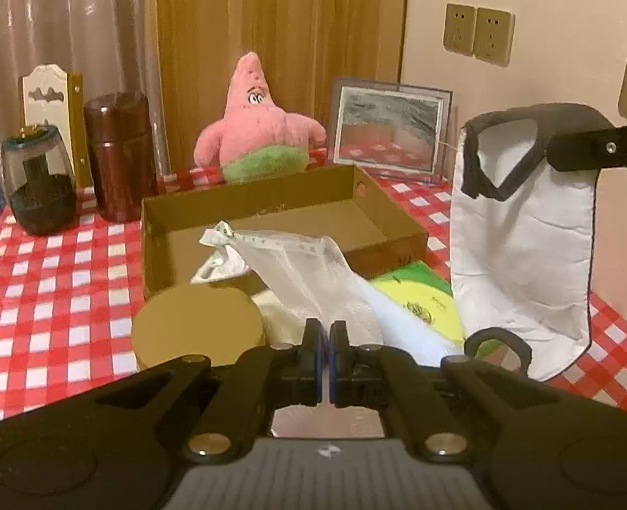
pixel (71, 28) camera range (mm) ... 1132
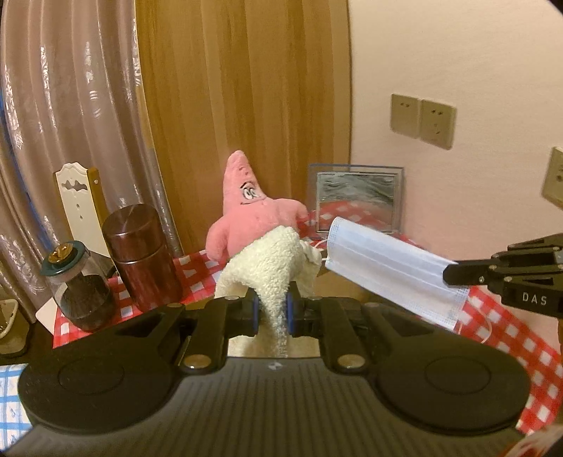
pixel (287, 24) camera range (mm) ... 458
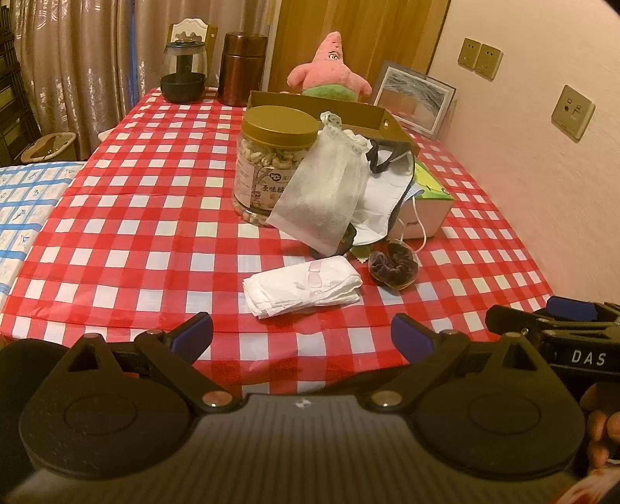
pixel (338, 164) camera range (mm) ... 333
